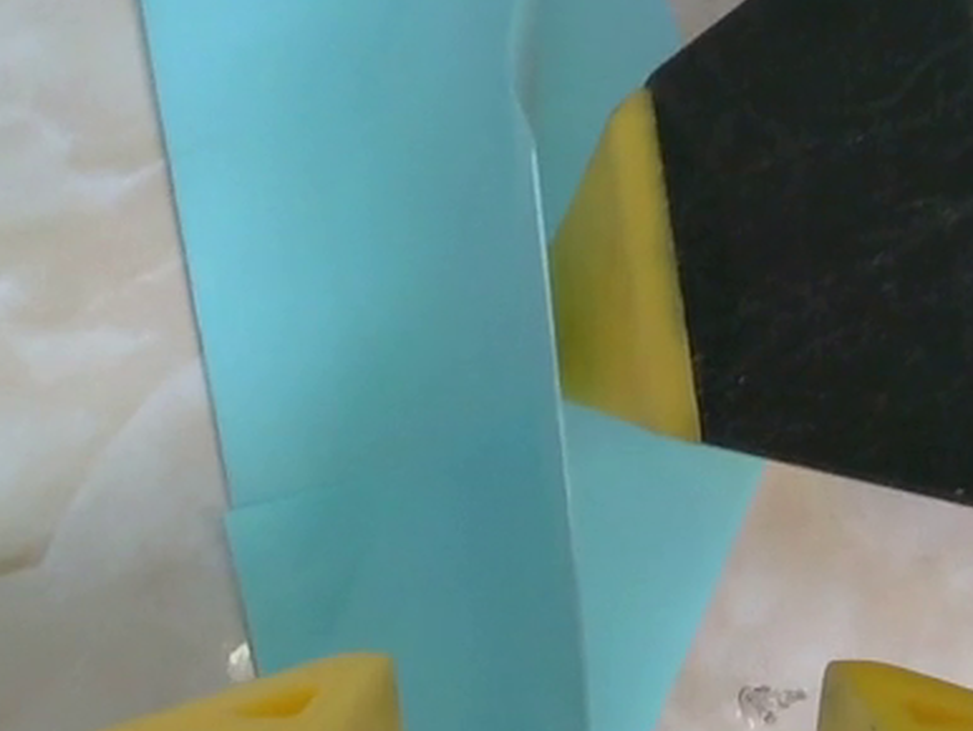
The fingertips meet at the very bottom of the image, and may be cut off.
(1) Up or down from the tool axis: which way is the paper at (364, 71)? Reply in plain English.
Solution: You'd move up.
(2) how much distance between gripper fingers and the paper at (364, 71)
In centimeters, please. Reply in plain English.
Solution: Around 11 cm to the paper at (364, 71).
